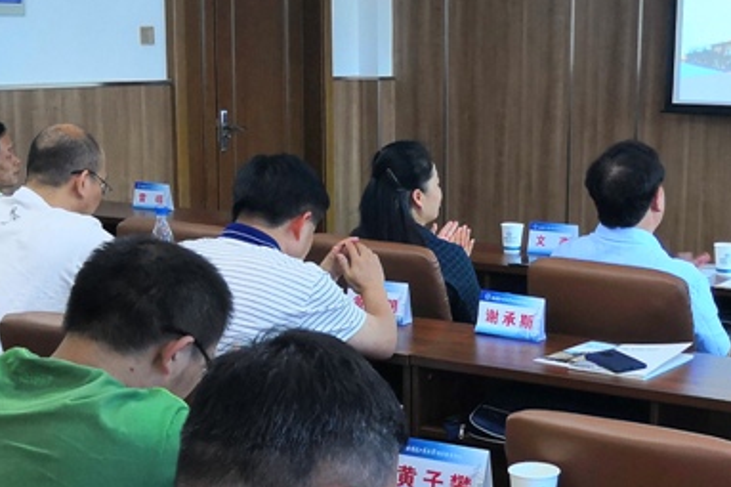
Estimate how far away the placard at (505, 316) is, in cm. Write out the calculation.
Opposite edges: (477, 311), (545, 321)
Physical size ≈ 16.6 cm
Size in the image = √((545 − 477)² + (321 − 311)²) = 69 px
Focal length ≈ 1520 px
Depth = focal length × physical size / size in the image = 1520 × 16.6 / 69 = 365.7 cm
